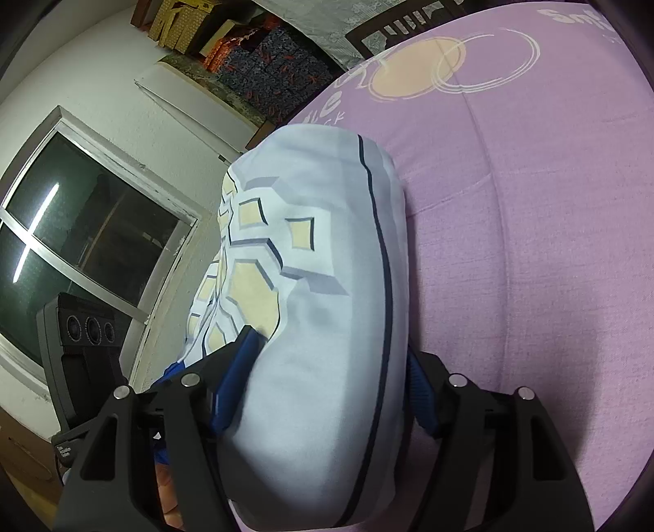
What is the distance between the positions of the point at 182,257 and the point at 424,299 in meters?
1.207

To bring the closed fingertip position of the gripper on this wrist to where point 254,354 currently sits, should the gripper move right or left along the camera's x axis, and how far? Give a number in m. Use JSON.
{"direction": "left", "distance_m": 0.031}

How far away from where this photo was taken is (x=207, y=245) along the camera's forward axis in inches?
44.27

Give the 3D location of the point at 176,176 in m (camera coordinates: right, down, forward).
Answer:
(-0.724, -0.455, 1.011)

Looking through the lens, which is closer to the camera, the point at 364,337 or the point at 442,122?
the point at 364,337

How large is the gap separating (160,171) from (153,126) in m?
0.267

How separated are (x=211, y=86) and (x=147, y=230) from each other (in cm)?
87.7

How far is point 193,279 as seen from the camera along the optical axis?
107.1cm

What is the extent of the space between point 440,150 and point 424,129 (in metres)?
0.042

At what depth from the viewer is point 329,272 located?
3.88 inches

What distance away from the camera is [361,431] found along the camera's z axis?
0.074 m

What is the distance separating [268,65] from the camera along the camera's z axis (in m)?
0.943

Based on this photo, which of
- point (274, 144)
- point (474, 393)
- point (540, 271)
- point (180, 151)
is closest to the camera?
point (474, 393)

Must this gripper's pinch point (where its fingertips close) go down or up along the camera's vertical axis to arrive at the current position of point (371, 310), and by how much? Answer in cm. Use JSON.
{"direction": "up", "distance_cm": 2.1}

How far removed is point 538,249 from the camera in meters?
0.090

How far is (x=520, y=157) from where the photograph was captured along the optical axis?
0.113m

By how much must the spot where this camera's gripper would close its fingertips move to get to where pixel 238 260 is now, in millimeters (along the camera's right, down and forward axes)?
(-49, -42, 3)

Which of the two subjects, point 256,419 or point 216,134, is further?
point 216,134

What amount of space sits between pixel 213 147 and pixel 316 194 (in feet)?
4.266

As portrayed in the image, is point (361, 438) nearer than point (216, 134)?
Yes

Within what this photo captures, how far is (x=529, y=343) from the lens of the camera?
78mm

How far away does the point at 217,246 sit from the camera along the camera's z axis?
45.46 inches

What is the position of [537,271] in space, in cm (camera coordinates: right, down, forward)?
(10.0, 0.1, 8.8)

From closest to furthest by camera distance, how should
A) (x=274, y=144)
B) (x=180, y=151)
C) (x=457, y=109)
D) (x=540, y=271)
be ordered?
(x=540, y=271)
(x=274, y=144)
(x=457, y=109)
(x=180, y=151)

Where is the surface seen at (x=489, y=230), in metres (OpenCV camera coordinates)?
(0.090, -0.022, 0.116)

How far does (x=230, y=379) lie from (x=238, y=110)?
4.990 ft

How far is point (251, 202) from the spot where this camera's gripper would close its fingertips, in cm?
8.5
